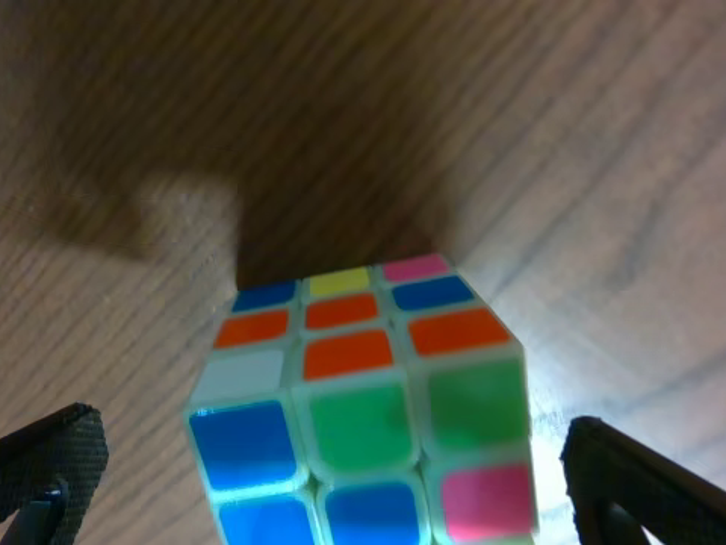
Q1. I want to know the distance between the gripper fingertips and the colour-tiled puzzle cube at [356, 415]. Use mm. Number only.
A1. 20

